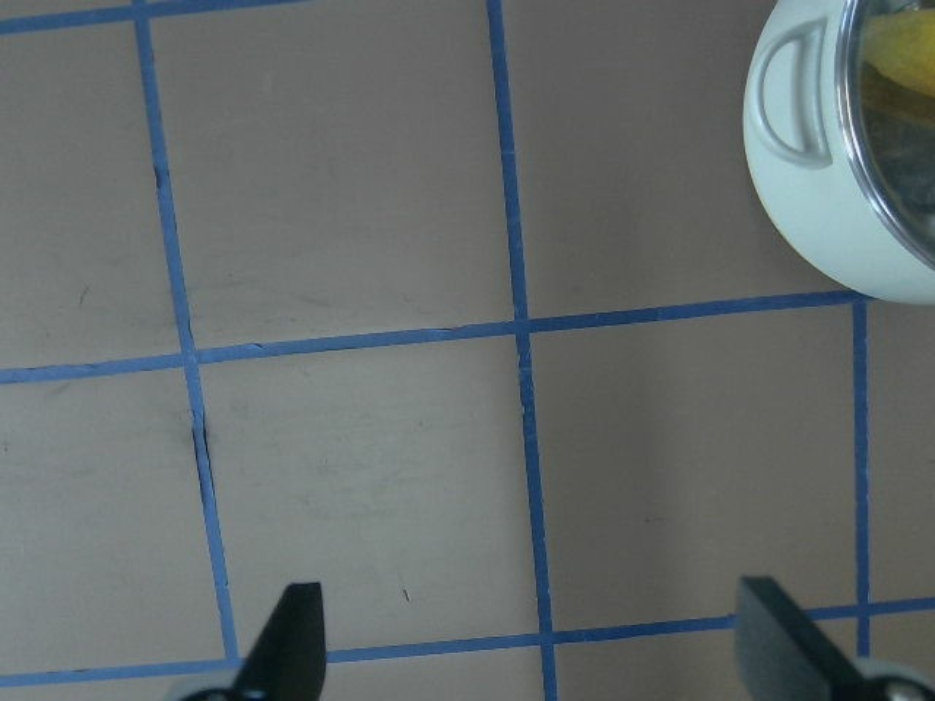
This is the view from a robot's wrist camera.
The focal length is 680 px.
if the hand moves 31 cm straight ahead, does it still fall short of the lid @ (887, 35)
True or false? false
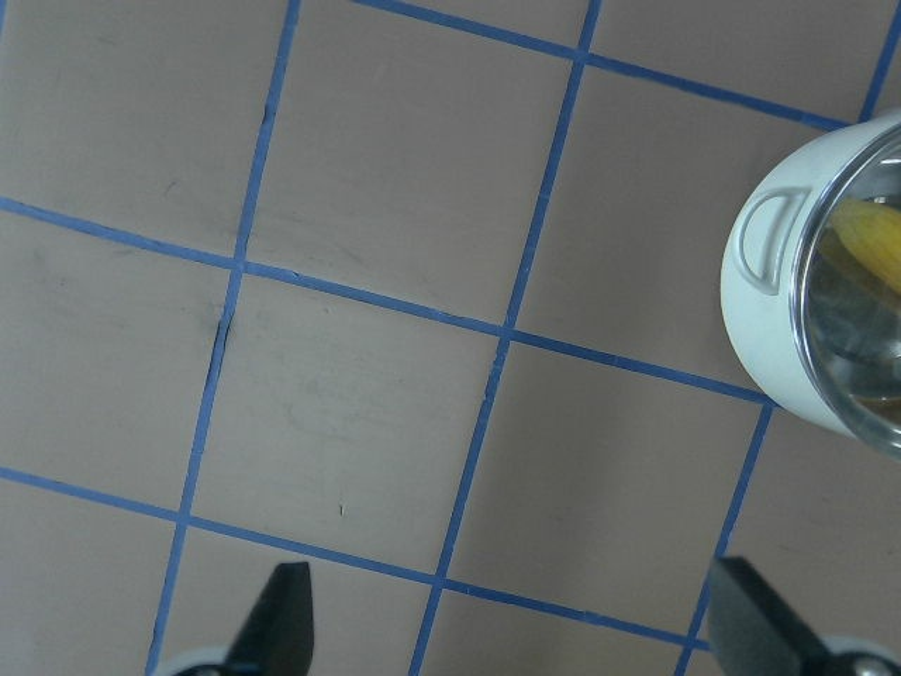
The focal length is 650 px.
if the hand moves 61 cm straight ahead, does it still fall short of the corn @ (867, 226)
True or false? false
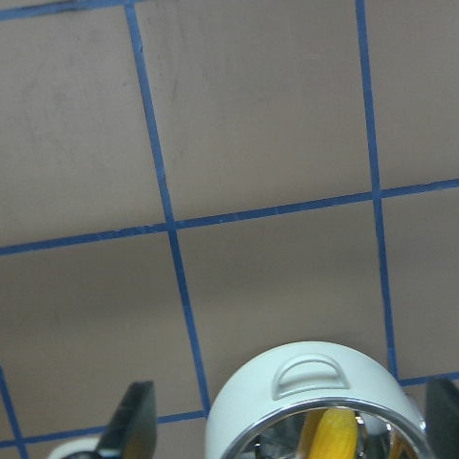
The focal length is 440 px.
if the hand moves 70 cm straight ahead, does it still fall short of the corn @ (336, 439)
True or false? false
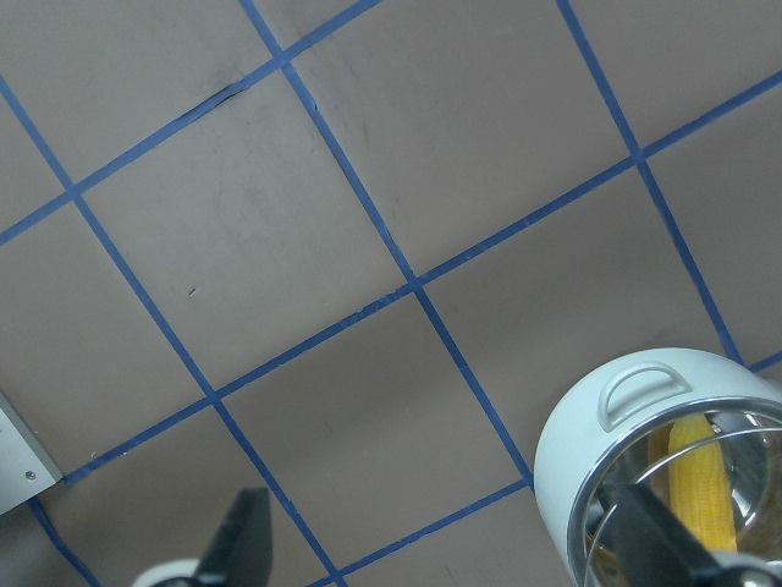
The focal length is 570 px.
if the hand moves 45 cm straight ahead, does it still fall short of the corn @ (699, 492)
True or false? false
